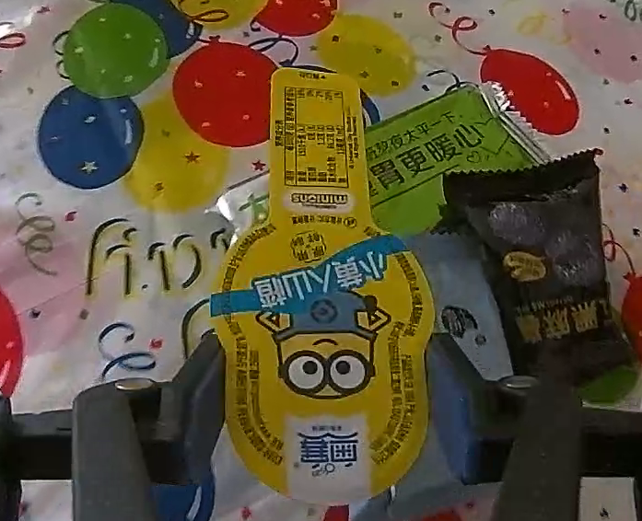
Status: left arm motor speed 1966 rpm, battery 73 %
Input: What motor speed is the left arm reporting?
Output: 1966 rpm
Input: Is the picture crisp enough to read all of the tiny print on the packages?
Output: No, the image is a bit soft and grainy, so the tiniest print is hard to read.
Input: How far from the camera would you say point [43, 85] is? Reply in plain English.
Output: 9.8 in.
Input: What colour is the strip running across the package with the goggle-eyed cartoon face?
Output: The strip is blue.
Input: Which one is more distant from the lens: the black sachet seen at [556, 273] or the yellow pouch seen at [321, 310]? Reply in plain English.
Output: That would be the black sachet.
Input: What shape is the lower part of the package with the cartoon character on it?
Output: It is rounded, like a wide oval, with a narrow neck extending from it.
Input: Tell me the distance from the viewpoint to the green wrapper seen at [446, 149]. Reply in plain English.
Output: About 9.0 in.
